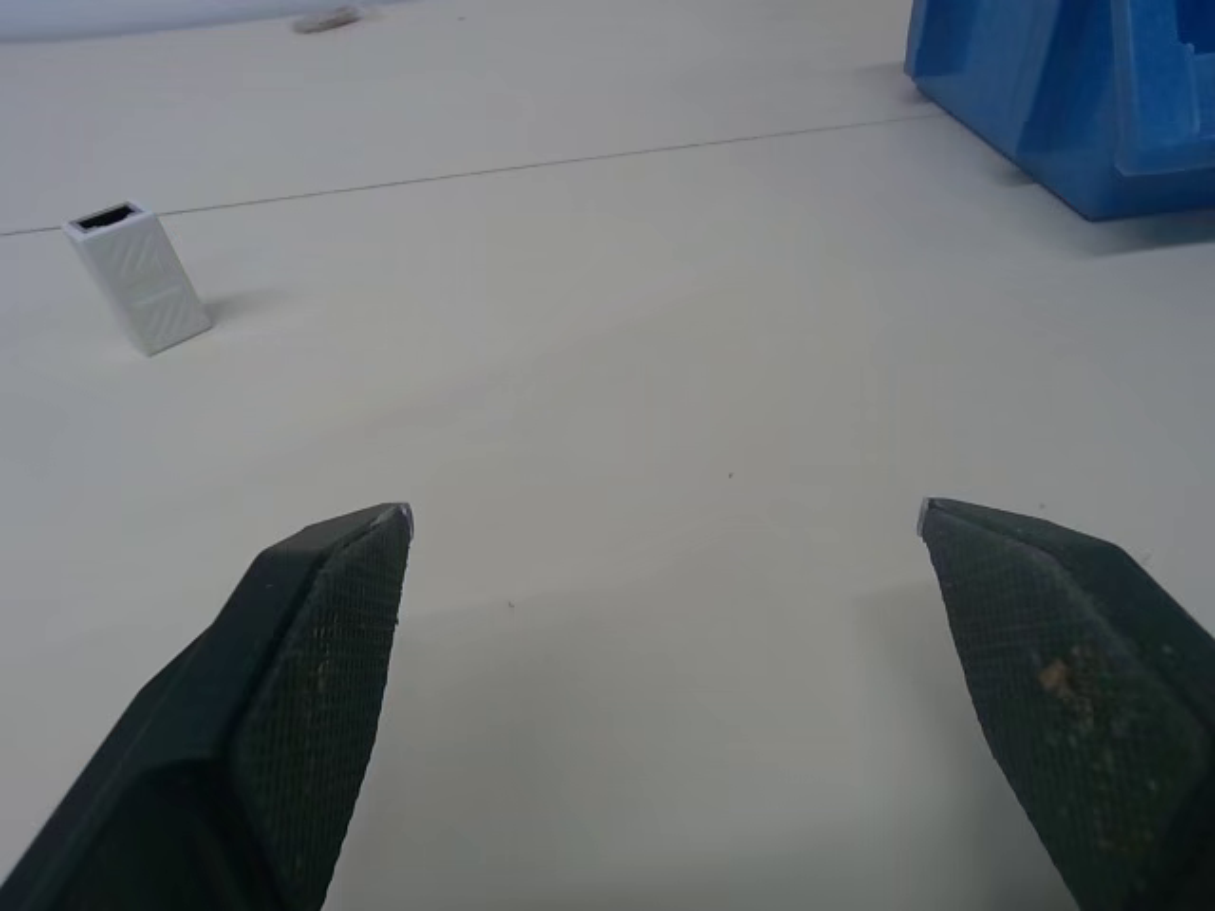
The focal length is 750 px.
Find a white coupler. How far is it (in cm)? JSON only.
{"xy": [137, 281], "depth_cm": 19.6}
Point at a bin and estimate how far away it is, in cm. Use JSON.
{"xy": [1073, 95], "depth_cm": 20.7}
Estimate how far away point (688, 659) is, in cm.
11.5
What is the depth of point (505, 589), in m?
0.12
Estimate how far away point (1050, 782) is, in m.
0.07
